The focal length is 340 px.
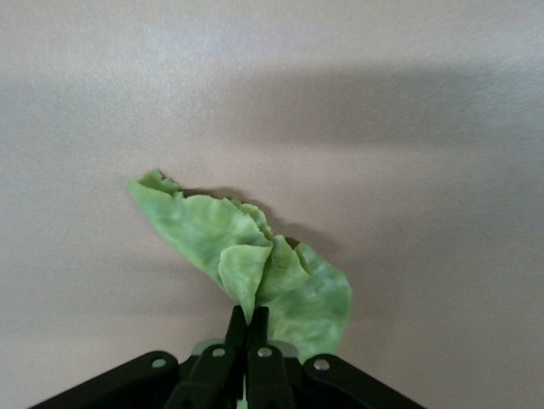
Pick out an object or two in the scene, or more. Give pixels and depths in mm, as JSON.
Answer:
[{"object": "leaf", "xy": [251, 251], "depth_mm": 153}]

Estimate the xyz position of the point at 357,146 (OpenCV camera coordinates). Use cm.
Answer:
(3.8, -2.6, 15.3)

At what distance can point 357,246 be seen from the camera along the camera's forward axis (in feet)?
0.55

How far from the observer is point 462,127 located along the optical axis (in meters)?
0.15

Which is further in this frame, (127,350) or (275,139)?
(127,350)

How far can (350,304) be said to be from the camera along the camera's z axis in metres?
0.18

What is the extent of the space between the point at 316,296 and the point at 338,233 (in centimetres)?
3.3

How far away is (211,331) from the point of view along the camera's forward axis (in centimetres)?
18.6

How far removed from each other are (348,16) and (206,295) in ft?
0.48

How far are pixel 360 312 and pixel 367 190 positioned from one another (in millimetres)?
66

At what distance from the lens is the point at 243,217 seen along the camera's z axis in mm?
158

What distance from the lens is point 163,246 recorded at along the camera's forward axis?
17.2 centimetres

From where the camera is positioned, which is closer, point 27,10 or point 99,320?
point 27,10

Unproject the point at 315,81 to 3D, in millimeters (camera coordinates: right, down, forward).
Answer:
(18, -52, 145)

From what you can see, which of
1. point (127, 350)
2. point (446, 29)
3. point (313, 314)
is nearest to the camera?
point (446, 29)

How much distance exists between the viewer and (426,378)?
19.0 cm

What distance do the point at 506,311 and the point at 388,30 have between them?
150 mm

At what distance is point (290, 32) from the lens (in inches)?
5.51
